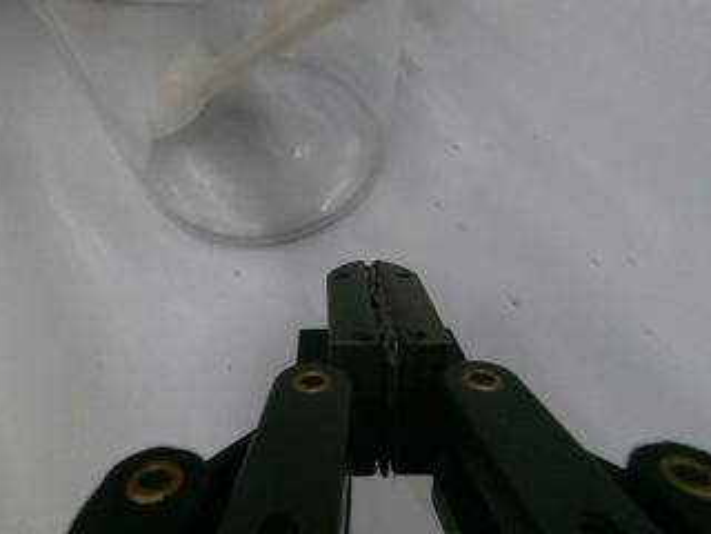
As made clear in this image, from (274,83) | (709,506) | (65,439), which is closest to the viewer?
(709,506)

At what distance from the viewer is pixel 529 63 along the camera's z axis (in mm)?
172

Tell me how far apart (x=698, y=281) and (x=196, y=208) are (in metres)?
0.144

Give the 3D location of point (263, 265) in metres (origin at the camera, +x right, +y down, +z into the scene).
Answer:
(-0.026, 0.000, 0.134)

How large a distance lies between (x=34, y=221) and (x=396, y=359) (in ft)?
0.390

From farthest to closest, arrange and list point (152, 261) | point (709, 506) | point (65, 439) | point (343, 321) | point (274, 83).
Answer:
1. point (274, 83)
2. point (152, 261)
3. point (65, 439)
4. point (343, 321)
5. point (709, 506)

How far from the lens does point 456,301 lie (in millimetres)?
132

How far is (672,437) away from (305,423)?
0.104 metres

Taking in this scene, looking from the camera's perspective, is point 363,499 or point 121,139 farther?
point 121,139

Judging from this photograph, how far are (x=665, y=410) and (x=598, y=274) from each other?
0.123 ft

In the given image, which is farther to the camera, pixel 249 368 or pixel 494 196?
pixel 494 196

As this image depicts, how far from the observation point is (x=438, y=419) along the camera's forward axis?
74 millimetres

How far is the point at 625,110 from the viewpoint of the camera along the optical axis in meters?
0.165

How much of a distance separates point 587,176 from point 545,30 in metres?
0.065

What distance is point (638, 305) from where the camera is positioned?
134mm

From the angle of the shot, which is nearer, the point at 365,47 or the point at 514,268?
the point at 514,268

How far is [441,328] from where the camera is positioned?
0.080 meters

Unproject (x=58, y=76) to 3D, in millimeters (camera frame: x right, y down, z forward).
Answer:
(-102, -65, 159)

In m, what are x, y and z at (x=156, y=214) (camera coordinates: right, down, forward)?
(-0.058, -0.015, 0.138)

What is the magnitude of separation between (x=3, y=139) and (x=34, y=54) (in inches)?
1.50

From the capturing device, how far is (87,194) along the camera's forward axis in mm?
140

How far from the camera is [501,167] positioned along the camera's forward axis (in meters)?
0.152

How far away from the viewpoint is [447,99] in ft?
0.536
